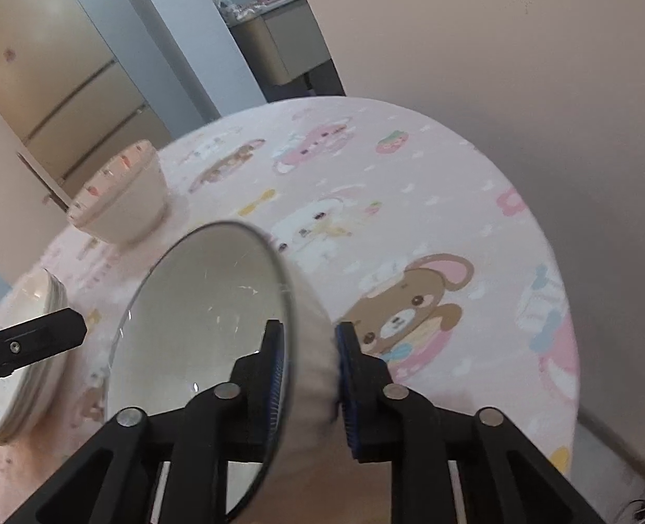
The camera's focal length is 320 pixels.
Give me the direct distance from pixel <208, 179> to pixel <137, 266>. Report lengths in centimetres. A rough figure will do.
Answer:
12
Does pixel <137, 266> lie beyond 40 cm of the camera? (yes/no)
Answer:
No
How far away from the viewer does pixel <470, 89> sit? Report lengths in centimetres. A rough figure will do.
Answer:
32
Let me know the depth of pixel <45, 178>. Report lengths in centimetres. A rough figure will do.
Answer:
107
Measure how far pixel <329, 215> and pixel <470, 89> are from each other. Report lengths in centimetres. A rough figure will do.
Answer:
27
